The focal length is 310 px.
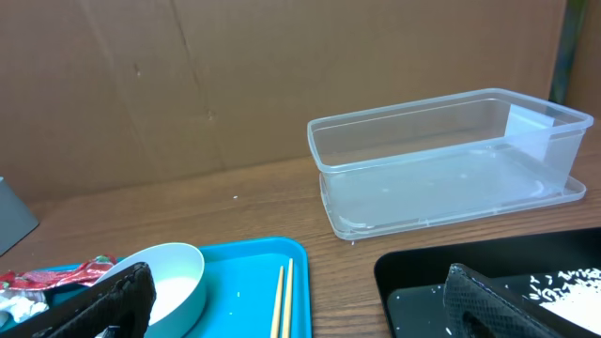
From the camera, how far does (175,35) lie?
1.731 ft

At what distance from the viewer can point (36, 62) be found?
54.0cm

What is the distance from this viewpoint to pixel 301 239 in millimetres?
398

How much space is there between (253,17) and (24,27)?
0.387m

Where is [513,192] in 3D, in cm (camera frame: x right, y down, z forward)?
(26.6, 3.1, 37.3)

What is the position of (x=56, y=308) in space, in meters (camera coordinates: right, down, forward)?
(-0.051, 0.030, 0.064)

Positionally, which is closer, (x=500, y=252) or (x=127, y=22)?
(x=500, y=252)

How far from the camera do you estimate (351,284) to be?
12.54 inches

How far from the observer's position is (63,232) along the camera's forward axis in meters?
0.531

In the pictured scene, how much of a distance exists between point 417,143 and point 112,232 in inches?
20.88

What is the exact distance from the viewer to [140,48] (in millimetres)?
535

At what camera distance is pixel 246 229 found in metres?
0.442

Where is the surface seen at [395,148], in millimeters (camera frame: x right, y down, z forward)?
(165, -32, 514)

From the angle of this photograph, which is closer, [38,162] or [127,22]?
[127,22]

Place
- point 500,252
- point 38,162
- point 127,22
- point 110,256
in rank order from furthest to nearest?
point 38,162 → point 127,22 → point 110,256 → point 500,252

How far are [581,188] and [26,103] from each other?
904 millimetres

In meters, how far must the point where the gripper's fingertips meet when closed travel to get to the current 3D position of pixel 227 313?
0.251

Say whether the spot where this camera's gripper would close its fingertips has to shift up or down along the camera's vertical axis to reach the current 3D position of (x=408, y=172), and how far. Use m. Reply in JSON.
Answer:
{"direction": "up", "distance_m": 0.030}

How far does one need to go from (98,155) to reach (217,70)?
0.312 metres

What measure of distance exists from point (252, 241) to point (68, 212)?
0.455 meters

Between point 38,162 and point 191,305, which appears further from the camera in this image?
point 38,162

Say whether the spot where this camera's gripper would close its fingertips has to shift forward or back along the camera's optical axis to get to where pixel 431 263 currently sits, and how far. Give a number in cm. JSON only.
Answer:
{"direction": "forward", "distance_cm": 19.3}

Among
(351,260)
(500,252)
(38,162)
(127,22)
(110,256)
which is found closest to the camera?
(500,252)

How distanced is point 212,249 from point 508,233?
0.350m

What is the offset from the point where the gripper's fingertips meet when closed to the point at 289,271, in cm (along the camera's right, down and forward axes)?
(-0.9, 8.1, 24.3)

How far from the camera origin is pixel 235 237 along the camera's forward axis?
43.0cm

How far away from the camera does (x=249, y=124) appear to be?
606 millimetres
